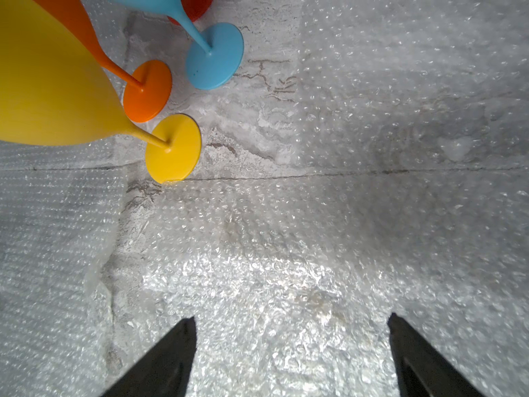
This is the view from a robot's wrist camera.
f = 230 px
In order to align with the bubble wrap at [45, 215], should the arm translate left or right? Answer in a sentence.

I'd say left.

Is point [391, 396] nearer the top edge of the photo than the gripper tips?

No.

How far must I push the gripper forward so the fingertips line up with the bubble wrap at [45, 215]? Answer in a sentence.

The bubble wrap at [45, 215] is 195 mm ahead.

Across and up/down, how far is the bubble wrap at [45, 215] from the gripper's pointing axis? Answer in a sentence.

It's 328 mm to the left and 60 mm down in the gripper's frame.

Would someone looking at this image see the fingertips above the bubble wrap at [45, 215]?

No.

